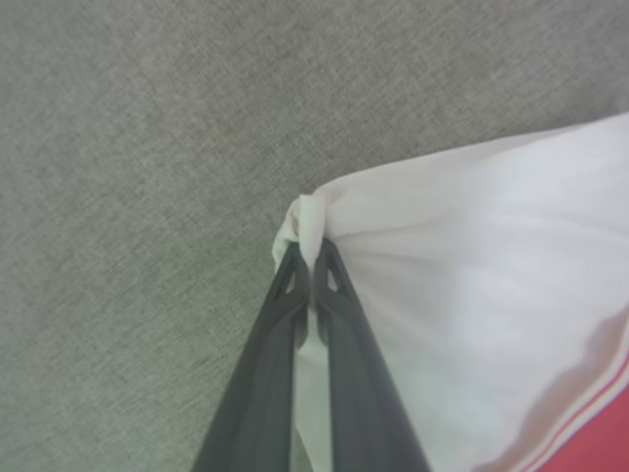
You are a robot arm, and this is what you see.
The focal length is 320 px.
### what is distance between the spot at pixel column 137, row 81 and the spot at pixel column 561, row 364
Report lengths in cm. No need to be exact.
17 cm

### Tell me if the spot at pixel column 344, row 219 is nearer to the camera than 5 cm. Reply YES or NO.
NO

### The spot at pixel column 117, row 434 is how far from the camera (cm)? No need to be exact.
13 cm

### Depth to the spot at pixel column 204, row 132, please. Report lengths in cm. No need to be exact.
10 cm

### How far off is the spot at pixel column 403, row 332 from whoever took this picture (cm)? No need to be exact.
11 cm

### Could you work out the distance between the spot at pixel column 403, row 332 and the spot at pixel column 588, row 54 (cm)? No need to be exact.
10 cm

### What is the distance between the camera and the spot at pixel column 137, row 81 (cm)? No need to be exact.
10 cm

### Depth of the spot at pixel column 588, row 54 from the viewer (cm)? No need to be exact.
9 cm

